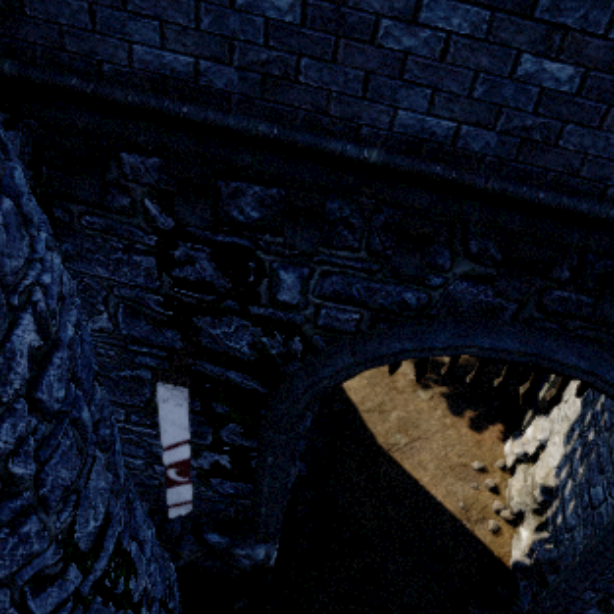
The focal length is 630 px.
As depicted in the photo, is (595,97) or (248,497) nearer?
(595,97)

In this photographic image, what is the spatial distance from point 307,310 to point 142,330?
1992 millimetres

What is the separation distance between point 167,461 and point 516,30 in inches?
224

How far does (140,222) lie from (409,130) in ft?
9.63

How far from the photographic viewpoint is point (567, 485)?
10490mm

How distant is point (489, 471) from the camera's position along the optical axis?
1315 centimetres

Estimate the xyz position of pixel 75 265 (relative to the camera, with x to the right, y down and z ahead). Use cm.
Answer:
(-234, -40, 689)

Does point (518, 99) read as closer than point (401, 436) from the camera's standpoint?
Yes

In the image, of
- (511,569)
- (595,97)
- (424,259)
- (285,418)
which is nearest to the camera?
(595,97)

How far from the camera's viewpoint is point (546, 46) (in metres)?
3.97

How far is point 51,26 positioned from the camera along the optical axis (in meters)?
4.68

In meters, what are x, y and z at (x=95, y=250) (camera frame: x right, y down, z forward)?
(-2.07, -0.54, 6.68)

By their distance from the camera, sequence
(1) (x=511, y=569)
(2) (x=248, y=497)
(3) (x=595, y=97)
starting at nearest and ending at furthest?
(3) (x=595, y=97) → (2) (x=248, y=497) → (1) (x=511, y=569)

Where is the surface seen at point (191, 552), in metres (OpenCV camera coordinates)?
(-1.80, 3.98, 10.18)

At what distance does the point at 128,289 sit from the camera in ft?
22.8

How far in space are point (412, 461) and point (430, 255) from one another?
835 cm

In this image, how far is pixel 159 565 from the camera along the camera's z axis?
8422mm

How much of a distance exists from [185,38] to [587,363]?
4.61 meters

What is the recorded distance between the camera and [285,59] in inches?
175

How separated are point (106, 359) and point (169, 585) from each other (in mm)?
3629

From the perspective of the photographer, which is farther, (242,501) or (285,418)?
(242,501)

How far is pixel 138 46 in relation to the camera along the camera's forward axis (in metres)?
4.63

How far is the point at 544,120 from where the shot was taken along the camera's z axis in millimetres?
4282
